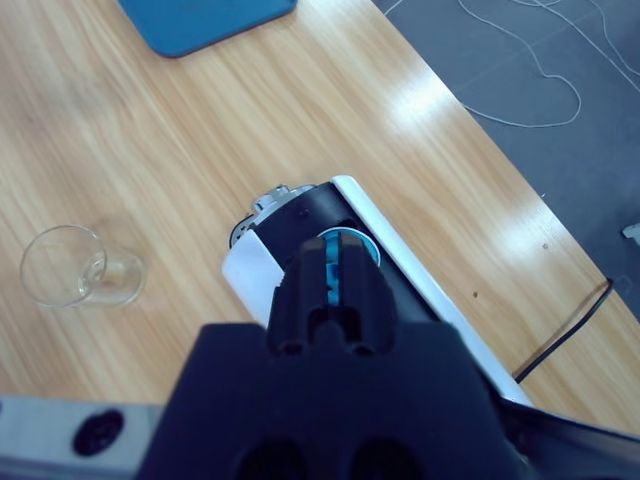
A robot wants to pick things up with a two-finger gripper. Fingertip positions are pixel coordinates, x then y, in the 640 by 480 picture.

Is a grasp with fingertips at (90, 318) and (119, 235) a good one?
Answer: Yes

